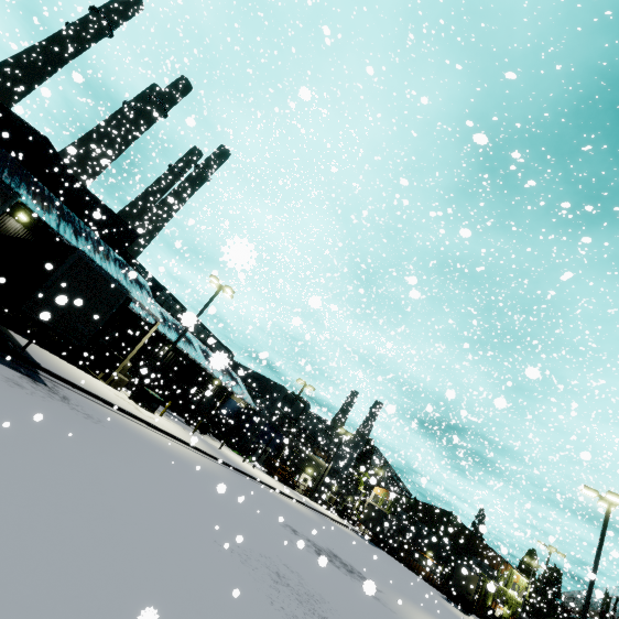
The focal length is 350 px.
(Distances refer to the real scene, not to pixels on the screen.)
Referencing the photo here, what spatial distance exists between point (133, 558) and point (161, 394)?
32.6m

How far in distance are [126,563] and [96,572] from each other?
798mm

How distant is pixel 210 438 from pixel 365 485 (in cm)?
5346

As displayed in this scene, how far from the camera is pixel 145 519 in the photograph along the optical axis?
7.68 meters

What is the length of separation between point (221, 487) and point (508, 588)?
214 feet

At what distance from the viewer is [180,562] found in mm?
6838

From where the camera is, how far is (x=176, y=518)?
897 centimetres

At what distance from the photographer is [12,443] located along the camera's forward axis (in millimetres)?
6942

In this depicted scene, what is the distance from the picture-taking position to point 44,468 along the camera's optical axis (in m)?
6.81

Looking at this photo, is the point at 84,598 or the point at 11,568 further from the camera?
the point at 84,598

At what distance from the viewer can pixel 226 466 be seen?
962 inches

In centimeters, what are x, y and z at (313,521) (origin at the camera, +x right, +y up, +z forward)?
(30, -1702, 2819)

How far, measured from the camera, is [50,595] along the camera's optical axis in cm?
400

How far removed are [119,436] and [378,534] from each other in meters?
45.0

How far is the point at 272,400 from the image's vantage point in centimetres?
4793

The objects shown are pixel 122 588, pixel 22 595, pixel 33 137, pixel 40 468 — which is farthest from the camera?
pixel 33 137

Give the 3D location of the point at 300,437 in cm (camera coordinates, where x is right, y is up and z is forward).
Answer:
(-151, -2038, 5567)

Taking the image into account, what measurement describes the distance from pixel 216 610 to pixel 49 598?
3.15 meters

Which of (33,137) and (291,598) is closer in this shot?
(291,598)

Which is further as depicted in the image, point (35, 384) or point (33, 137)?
point (33, 137)

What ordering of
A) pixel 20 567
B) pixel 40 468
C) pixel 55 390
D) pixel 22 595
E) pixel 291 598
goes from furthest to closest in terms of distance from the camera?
pixel 55 390 → pixel 291 598 → pixel 40 468 → pixel 20 567 → pixel 22 595

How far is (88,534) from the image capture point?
5666mm

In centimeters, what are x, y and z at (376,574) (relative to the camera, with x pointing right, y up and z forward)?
(436, -1740, 2311)
